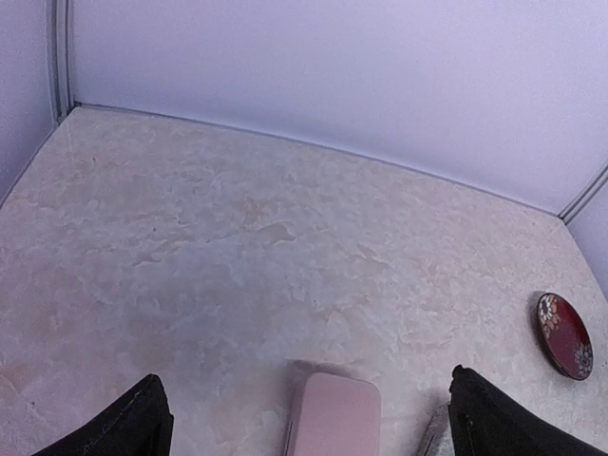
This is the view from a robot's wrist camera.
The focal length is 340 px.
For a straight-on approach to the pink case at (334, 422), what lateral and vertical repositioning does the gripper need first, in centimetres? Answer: 2.2 right, 14.6 down
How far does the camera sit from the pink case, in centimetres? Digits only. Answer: 22.7
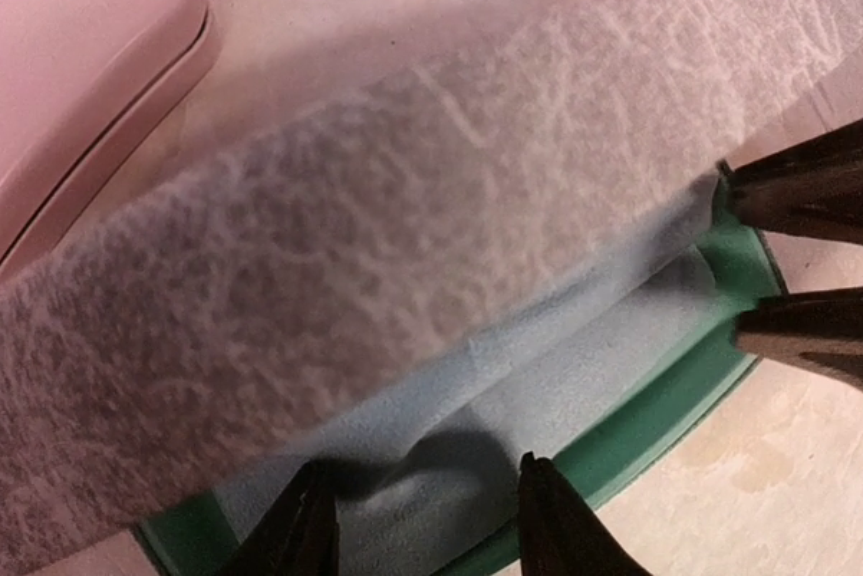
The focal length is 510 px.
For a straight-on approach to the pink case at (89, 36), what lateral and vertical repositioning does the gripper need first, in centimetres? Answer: 6.5 left, 8.6 up
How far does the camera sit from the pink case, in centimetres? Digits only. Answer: 7.9
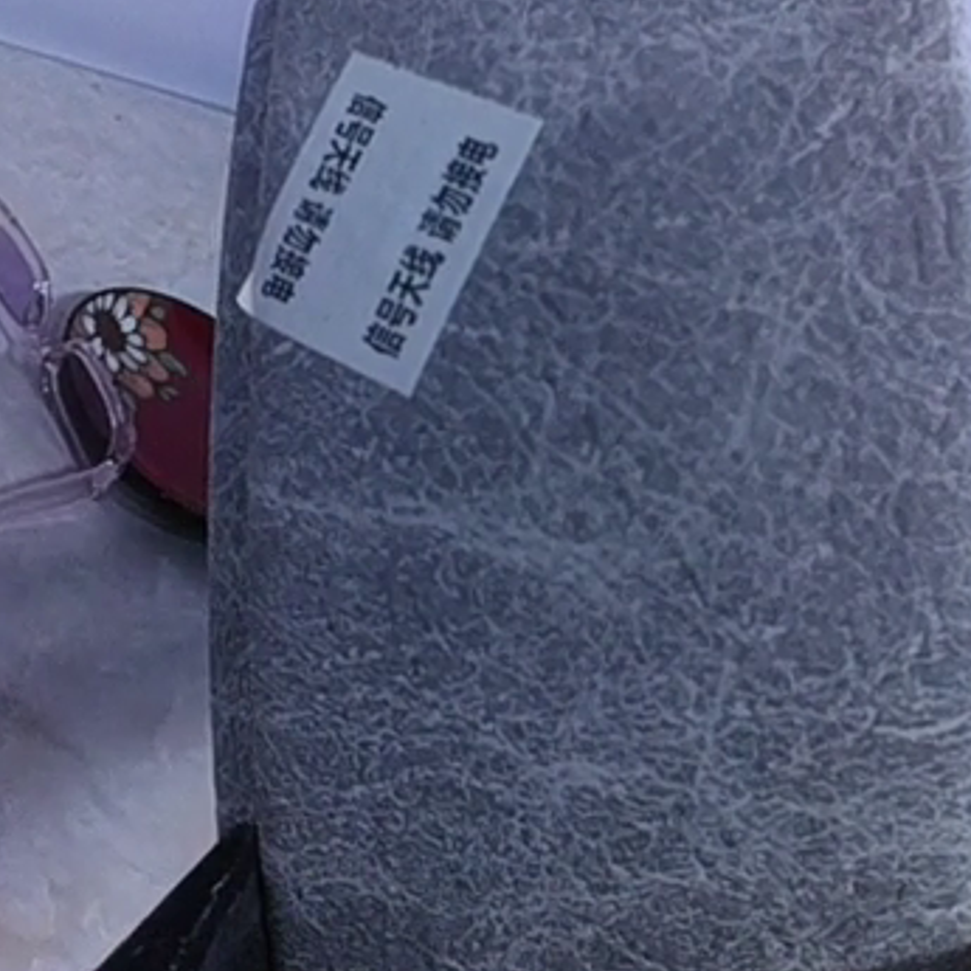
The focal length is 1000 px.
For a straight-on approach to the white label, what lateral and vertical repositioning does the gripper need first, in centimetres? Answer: 1.7 left, 6.8 up
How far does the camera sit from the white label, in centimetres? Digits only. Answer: 8.0
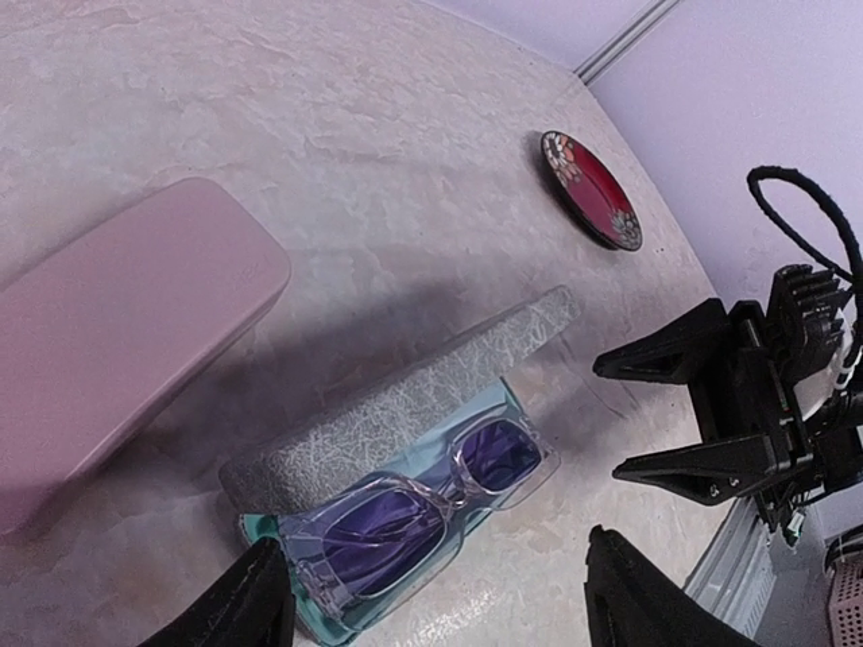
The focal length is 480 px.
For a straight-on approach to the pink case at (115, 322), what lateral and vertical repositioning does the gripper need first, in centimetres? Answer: 10.9 left, 2.7 up
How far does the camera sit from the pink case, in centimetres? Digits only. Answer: 13.8
